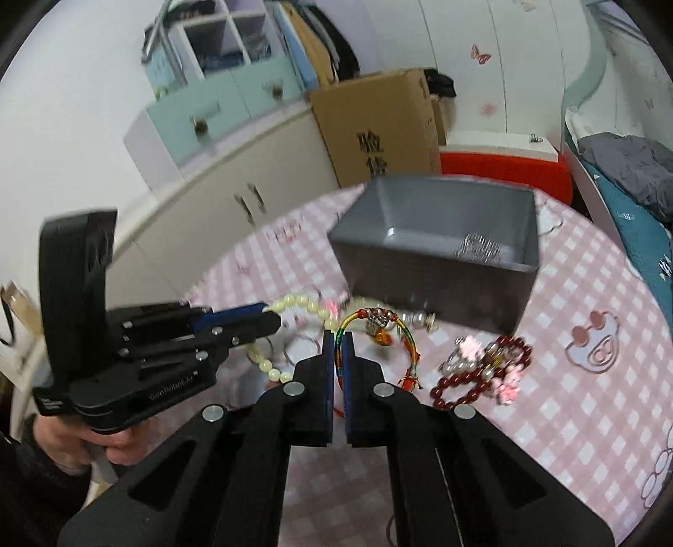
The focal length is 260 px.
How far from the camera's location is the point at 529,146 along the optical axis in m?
0.951

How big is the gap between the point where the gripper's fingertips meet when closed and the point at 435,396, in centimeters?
7.5

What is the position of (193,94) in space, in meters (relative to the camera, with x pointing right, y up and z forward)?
(-0.481, 0.607, 0.624)

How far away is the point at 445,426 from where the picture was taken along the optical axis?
0.065 m

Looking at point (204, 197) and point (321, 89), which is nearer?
point (204, 197)

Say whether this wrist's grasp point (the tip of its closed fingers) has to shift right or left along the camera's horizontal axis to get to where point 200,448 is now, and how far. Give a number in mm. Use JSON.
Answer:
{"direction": "left", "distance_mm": 36}

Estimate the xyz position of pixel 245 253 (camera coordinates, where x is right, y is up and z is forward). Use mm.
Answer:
(-121, 28, 336)

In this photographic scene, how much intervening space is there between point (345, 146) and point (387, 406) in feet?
3.716

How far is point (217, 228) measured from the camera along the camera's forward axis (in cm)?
74.4

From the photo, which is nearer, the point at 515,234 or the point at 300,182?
the point at 515,234

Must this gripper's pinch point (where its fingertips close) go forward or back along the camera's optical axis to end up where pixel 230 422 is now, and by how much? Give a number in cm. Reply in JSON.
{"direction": "back", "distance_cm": 6.3}

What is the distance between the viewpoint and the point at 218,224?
74.2cm

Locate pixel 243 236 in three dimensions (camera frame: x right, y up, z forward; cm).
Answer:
(-31.0, 12.8, 83.7)

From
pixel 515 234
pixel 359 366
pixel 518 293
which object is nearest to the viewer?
pixel 359 366

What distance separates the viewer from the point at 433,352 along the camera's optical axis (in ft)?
0.550

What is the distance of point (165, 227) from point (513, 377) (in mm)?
771

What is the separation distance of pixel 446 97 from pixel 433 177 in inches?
56.46

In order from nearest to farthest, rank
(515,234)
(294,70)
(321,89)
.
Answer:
(515,234)
(321,89)
(294,70)

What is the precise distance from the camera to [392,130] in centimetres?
88.6

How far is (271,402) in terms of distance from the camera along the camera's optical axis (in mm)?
73

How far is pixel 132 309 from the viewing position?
0.508 ft

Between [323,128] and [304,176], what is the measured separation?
23.8 centimetres

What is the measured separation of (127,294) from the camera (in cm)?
52.4

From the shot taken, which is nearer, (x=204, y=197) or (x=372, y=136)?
(x=204, y=197)

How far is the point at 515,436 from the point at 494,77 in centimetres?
165.8

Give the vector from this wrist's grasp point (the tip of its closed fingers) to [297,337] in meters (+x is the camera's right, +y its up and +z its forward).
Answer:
(-0.033, -0.017, 0.085)

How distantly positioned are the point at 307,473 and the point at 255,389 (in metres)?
0.082
